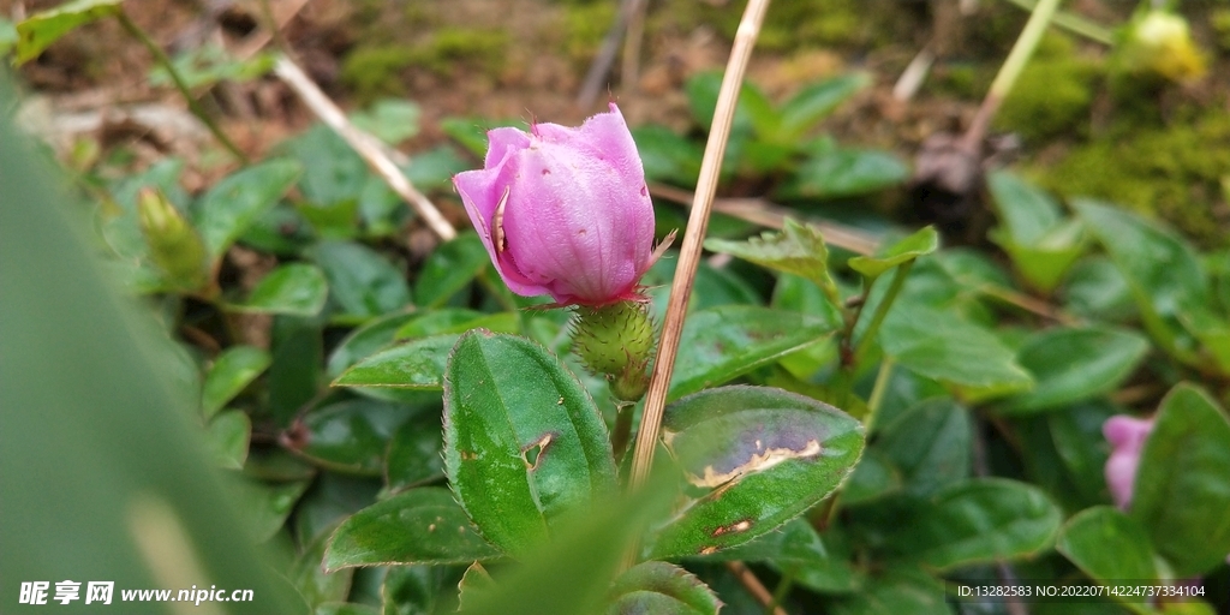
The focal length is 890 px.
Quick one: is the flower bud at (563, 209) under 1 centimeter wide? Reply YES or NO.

NO.

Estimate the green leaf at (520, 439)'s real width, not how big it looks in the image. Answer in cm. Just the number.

1.8

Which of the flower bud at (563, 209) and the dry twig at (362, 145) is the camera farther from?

dry twig

